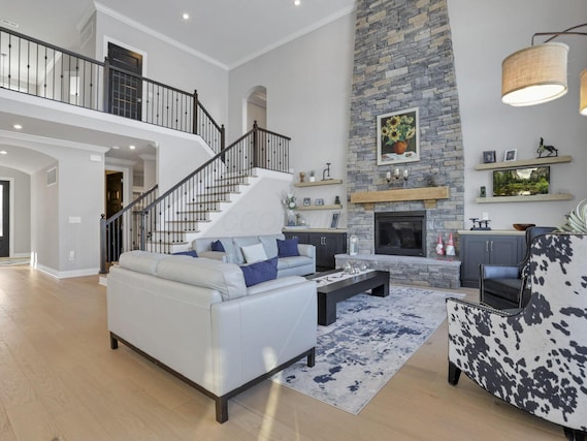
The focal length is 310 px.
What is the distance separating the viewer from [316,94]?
771 cm

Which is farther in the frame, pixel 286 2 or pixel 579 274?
pixel 286 2

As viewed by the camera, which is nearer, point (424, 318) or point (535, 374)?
point (535, 374)

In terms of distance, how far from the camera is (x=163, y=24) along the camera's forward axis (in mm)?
7377

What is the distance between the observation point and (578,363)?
150cm

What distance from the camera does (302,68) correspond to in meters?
7.98

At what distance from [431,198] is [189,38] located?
7.16m

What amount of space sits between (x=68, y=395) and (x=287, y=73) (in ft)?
26.9

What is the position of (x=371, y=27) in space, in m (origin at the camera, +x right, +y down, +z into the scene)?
(1.64, -4.05, 6.59)

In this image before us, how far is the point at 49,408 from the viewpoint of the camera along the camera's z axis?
1.81 metres

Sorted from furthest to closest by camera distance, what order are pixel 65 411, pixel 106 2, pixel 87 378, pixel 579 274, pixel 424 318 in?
pixel 106 2, pixel 424 318, pixel 87 378, pixel 65 411, pixel 579 274

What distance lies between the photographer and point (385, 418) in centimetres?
176

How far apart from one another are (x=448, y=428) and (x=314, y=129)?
22.6 ft

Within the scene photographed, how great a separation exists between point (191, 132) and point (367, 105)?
158 inches

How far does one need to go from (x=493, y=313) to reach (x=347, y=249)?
4992mm

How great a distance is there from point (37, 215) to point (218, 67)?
6.26 metres

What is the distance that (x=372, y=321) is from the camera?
11.3 ft

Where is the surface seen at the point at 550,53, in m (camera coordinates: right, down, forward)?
(1.66, -1.08, 2.06)

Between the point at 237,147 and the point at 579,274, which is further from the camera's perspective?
the point at 237,147

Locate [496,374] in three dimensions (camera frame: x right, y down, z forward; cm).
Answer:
(114, 86, 178)

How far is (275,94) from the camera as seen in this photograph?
8530 mm

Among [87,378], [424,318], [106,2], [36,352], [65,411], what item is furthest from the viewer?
[106,2]

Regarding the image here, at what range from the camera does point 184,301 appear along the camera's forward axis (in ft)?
6.16
